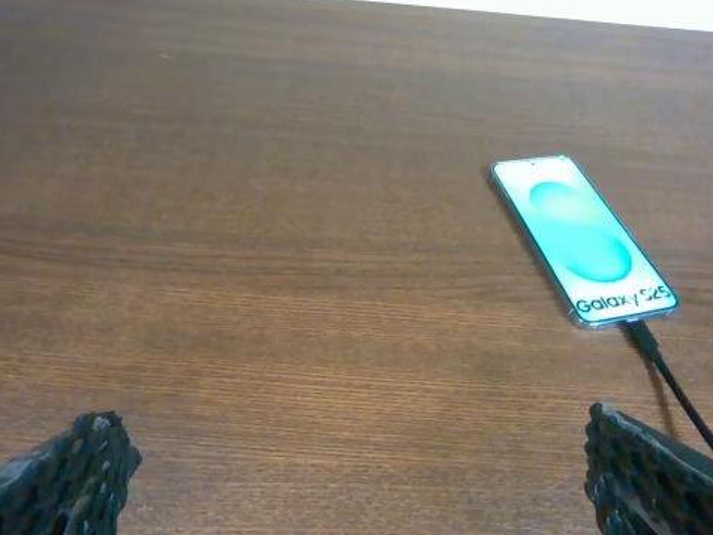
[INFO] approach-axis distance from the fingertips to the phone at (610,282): 199 millimetres.
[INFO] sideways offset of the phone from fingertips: 156 millimetres to the right.
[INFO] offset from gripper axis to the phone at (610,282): 156 millimetres to the right, then 71 millimetres down.
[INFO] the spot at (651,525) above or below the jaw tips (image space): Below.
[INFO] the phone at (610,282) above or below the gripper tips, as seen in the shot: Above.
